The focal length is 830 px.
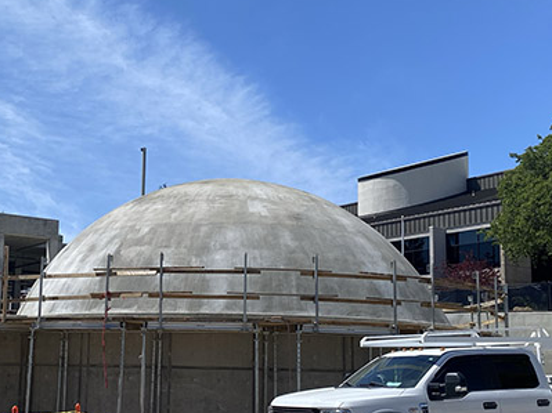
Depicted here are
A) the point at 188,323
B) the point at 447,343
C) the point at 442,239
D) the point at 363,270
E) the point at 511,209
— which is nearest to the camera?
the point at 447,343

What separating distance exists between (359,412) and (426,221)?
118ft

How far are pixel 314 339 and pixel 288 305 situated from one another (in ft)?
3.38

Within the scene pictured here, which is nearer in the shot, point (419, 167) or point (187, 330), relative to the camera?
point (187, 330)

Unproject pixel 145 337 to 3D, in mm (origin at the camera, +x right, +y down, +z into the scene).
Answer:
(-2672, 2706, 16759)

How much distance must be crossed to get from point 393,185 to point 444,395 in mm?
42148

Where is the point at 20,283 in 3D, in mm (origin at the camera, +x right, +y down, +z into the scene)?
(-14925, 4517, 47122)

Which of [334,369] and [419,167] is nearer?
[334,369]

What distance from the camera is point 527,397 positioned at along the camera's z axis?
13288 mm

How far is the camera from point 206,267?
18.3 metres

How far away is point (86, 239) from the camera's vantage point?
20.7 metres

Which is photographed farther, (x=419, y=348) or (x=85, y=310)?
(x=85, y=310)

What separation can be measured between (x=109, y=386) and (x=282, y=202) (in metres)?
6.62

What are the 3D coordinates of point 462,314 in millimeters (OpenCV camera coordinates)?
(5582, 3267, 25329)

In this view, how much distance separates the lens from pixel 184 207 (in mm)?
20267

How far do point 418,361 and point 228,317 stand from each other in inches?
192

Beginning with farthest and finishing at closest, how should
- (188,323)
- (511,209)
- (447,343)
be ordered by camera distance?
(511,209) > (188,323) > (447,343)

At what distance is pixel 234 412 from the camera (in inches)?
666

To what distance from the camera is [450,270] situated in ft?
138

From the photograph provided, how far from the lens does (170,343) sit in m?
17.1

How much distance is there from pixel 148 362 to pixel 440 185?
39.8m

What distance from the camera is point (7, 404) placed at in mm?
18400

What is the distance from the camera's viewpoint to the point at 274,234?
63.5 feet
